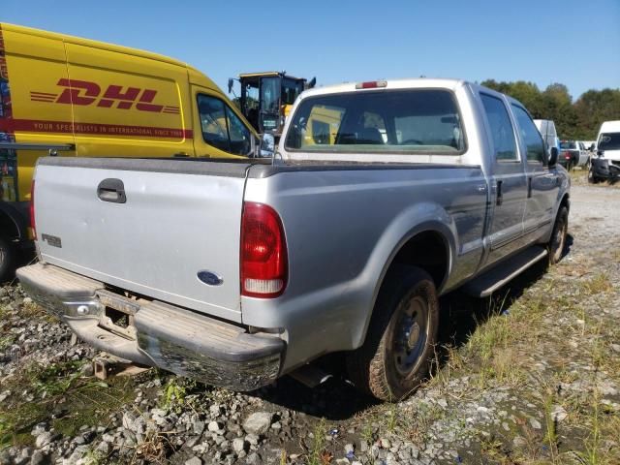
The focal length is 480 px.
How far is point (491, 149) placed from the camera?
3.59 metres

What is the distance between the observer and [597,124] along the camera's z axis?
5688cm

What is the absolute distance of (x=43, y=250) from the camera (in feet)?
9.68

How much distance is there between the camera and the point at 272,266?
6.21 ft

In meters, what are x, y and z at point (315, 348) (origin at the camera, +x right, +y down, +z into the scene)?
(0.02, 0.52, 2.15)

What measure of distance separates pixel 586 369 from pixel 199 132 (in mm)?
5140

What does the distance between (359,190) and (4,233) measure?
400 cm

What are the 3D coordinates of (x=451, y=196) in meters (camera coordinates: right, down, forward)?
(0.88, -0.23, 2.96)

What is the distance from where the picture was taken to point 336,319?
2.19 metres

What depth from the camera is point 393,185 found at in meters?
2.48

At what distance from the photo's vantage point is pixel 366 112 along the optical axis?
13.1 ft

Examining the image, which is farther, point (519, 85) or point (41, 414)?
point (519, 85)

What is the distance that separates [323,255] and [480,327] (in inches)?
94.1

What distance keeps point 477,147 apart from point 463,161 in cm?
13

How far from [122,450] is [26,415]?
0.65m

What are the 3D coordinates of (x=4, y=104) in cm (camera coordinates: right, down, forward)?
(-293, -123, 457)

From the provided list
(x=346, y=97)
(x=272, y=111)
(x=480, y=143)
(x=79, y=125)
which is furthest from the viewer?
(x=272, y=111)

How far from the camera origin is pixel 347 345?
2318 millimetres

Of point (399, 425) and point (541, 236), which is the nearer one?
point (399, 425)

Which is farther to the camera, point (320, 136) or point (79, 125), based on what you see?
point (79, 125)

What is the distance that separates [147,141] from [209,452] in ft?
14.3

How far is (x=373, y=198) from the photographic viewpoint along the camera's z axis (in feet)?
7.59

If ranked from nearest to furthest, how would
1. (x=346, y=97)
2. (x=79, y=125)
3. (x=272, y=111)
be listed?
1. (x=346, y=97)
2. (x=79, y=125)
3. (x=272, y=111)
